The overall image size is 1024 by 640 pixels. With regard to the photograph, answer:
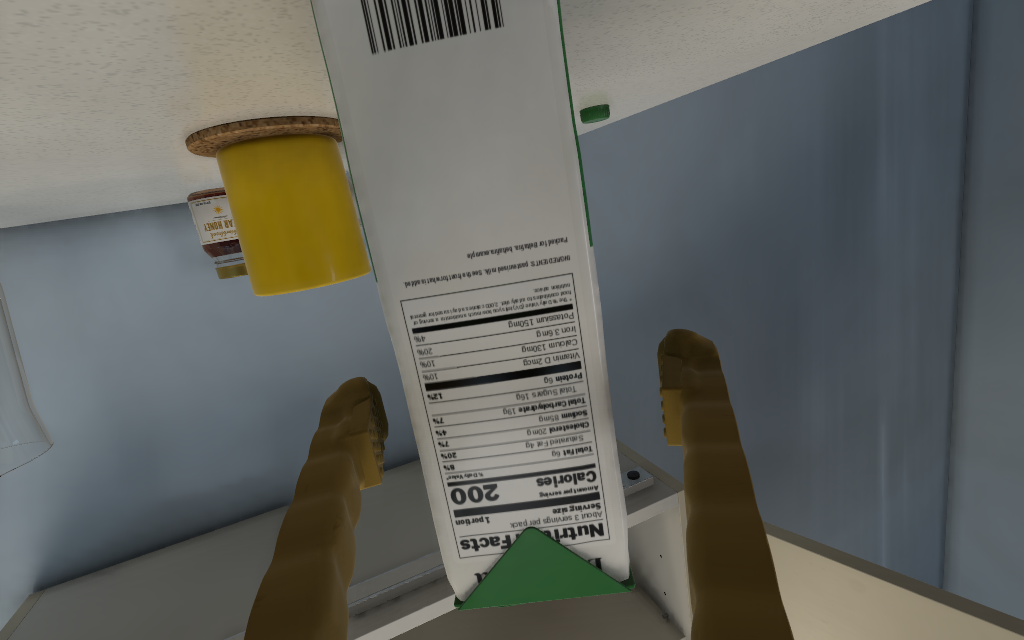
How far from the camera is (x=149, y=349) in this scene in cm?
62.7

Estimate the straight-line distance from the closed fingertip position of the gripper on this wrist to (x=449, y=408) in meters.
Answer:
0.041

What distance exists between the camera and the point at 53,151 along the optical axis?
26.7 centimetres

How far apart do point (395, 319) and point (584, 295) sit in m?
0.051

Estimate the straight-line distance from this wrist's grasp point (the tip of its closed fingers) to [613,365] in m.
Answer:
0.765

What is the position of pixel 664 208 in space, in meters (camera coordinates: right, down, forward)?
(0.285, -0.209, 0.897)

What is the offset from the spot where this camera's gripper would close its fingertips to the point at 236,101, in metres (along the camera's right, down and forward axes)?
(-0.138, -0.130, 0.063)

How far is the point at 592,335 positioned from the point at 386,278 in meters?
0.057

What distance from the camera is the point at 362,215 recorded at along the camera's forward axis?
12.4 cm

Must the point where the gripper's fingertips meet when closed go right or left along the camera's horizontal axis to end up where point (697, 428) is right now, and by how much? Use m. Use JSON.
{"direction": "right", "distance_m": 0.040}

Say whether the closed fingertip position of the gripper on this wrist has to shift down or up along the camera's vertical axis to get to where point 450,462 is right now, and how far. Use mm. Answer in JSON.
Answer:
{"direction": "down", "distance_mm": 18}

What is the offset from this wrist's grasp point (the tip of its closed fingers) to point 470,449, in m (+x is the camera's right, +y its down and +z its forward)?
(-0.015, 0.014, -0.033)

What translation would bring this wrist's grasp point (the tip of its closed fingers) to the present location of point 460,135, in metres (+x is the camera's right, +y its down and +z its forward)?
(-0.015, -0.068, -0.054)

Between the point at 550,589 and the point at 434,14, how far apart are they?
16.2 centimetres

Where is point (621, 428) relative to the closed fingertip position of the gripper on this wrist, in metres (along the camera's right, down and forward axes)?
(0.212, 0.190, 0.769)

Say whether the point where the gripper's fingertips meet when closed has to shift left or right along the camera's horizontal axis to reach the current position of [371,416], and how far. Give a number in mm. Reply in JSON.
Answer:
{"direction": "left", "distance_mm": 46}

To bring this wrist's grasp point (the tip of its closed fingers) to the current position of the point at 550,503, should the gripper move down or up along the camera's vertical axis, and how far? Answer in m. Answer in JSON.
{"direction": "down", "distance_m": 0.031}

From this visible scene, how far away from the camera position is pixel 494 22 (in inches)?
4.39

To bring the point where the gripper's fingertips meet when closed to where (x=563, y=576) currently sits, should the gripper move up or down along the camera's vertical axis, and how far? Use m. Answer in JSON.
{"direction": "down", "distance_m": 0.055}

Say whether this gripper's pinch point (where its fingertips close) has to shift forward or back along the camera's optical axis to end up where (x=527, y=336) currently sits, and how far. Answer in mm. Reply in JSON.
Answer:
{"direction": "back", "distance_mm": 43}
